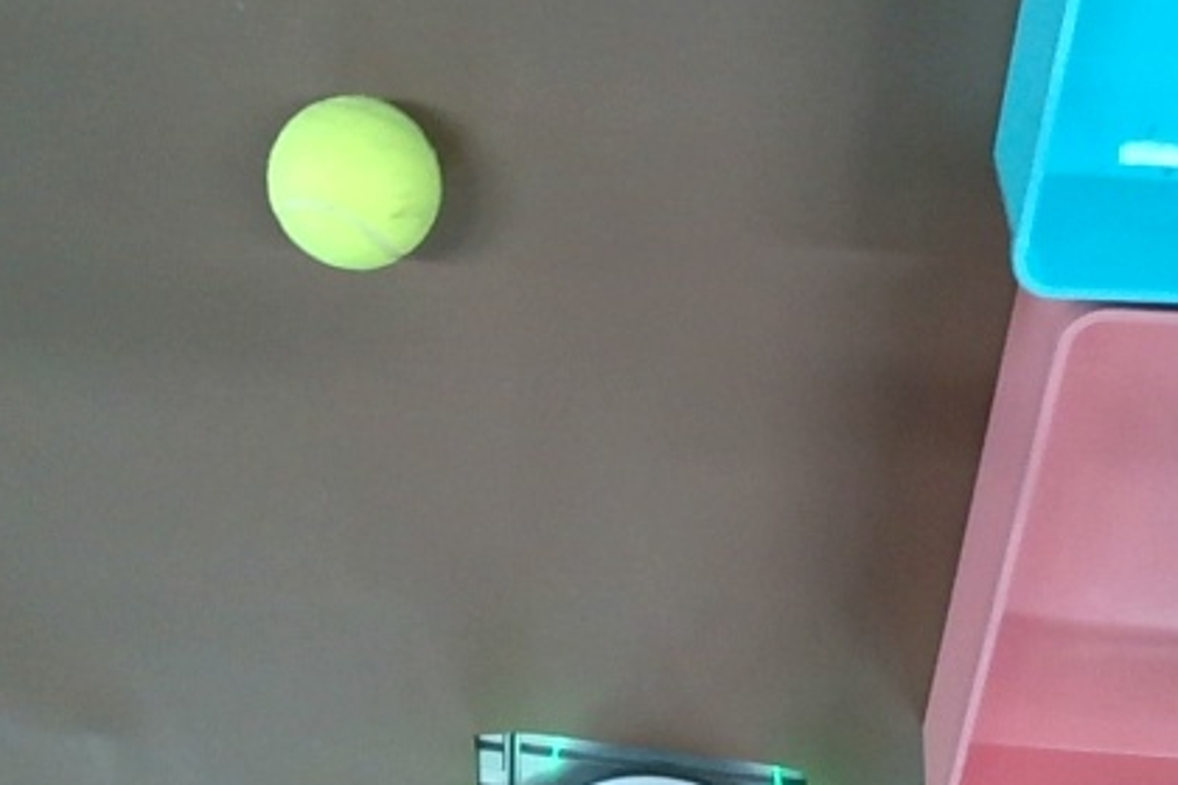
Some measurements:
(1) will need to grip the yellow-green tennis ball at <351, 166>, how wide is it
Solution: Around 66 mm across.
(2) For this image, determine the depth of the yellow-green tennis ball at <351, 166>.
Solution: 406 mm, roughly.
